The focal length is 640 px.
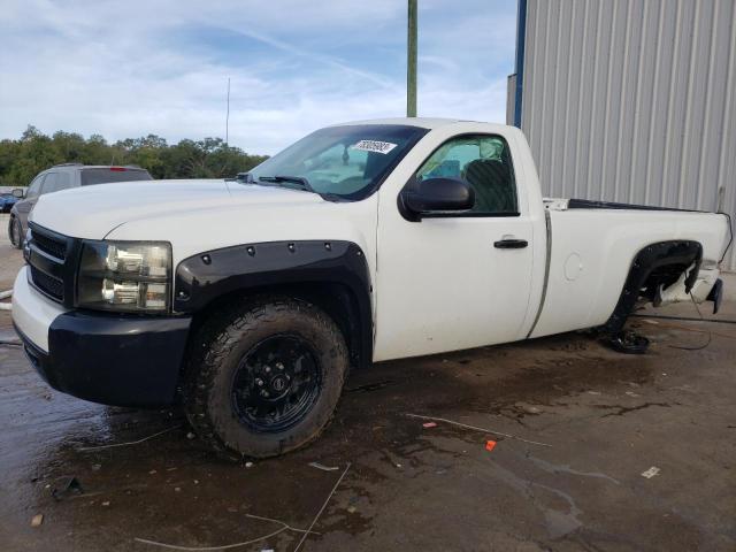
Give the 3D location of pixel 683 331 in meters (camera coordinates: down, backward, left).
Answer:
(0.57, -6.55, -3.23)

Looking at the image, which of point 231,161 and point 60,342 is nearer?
point 60,342

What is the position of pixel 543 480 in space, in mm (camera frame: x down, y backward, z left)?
(1001, -3137, -860)

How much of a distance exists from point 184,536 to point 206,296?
1000mm

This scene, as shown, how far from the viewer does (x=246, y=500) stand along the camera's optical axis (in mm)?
2885

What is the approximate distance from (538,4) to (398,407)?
10.3 m

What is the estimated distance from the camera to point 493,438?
3639 millimetres

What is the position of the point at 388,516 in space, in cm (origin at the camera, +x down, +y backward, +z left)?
(104, -277, -9)

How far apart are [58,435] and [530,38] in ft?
37.0

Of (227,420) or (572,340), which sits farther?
(572,340)

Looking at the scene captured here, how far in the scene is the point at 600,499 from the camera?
117 inches

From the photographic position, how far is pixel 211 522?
8.90 feet

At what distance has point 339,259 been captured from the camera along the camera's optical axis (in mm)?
3182

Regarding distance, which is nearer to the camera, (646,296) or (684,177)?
(646,296)

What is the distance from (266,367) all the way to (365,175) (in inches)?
48.8

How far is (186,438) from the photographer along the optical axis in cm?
355

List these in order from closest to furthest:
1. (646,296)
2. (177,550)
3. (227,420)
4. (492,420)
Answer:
(177,550) < (227,420) < (492,420) < (646,296)

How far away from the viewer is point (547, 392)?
4.49 m

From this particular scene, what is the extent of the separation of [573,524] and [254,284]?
1.75 meters

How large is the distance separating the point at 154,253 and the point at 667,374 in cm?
408

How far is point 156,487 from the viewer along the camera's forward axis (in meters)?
3.00

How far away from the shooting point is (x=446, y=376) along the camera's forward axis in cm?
478

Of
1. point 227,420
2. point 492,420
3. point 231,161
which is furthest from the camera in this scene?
point 231,161
